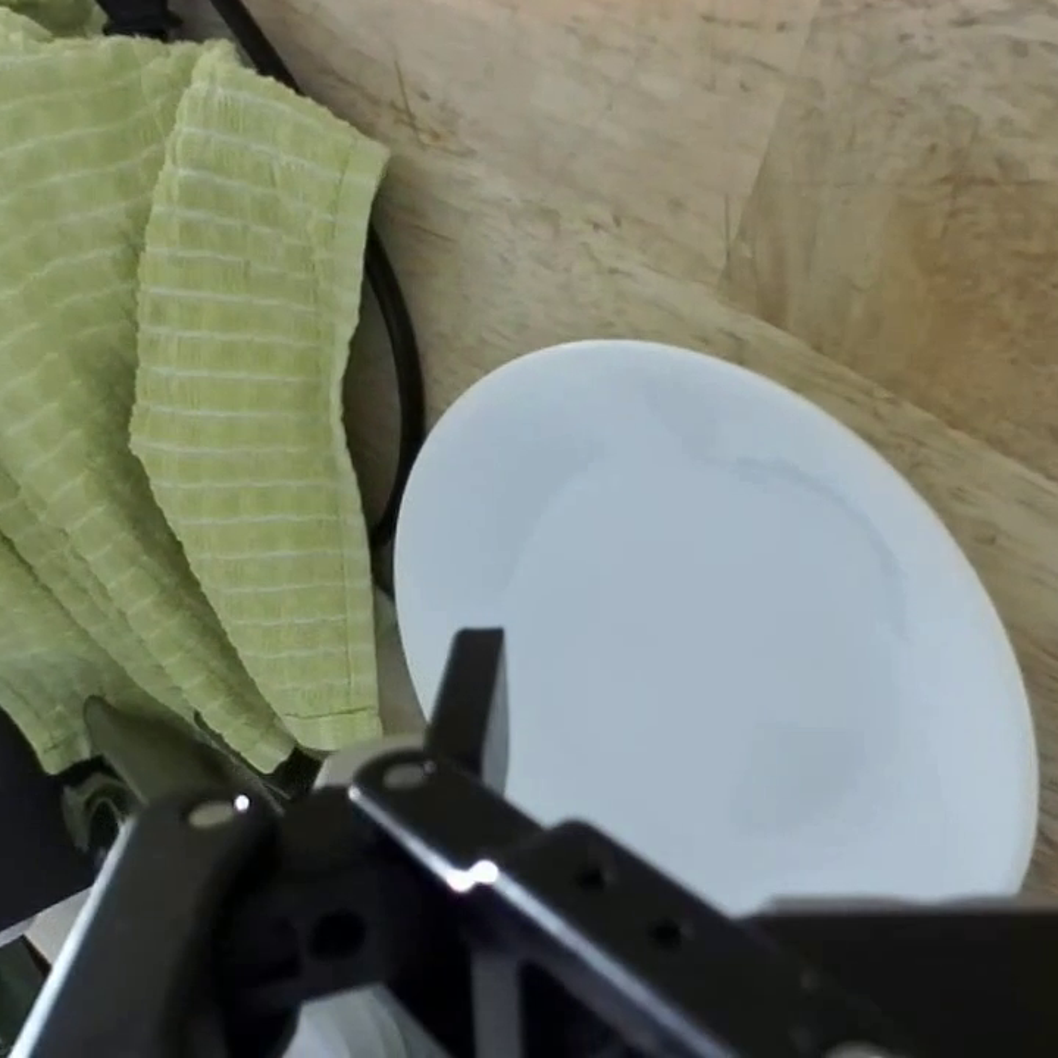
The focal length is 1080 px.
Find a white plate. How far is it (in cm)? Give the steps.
Pixel: (773, 722)
Edge pixels: (408, 482), (1036, 784)
Apparent size = √((1036 - 408)² + (784 - 482)²) = 697 px
Actual size ≈ 16.3 cm
Distance from the camera = focal length · actual size / apparent size = 1080 · 16.3 / 697 = 25.3 cm
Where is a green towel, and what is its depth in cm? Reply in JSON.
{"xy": [30, 262], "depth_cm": 28.8}
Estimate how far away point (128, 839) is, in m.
0.10
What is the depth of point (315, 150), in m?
0.26
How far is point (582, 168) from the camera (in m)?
0.24
